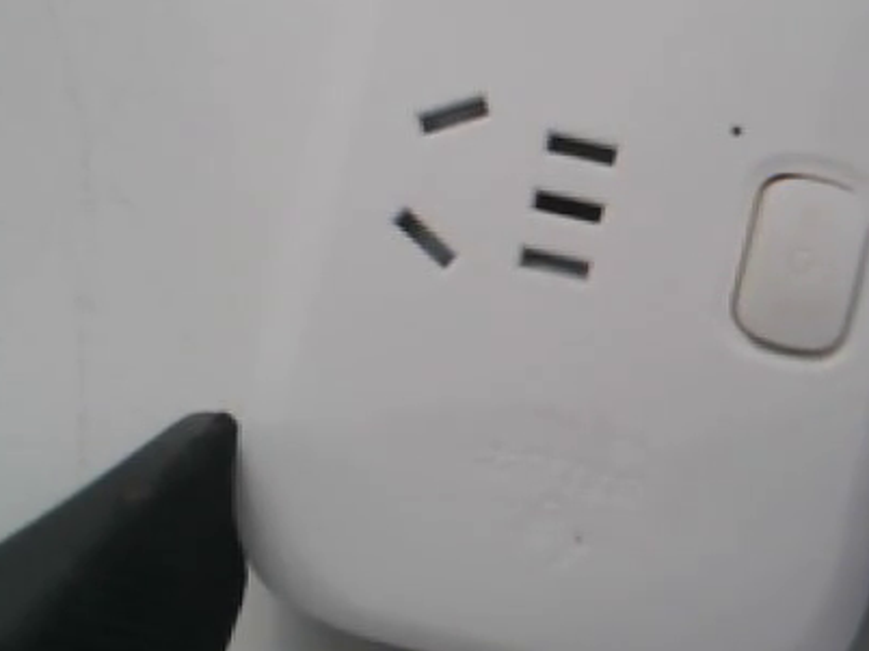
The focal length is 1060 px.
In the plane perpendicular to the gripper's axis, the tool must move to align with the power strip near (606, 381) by 0.1 inches right and 0.8 inches up.
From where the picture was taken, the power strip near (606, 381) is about 4.3 inches away.
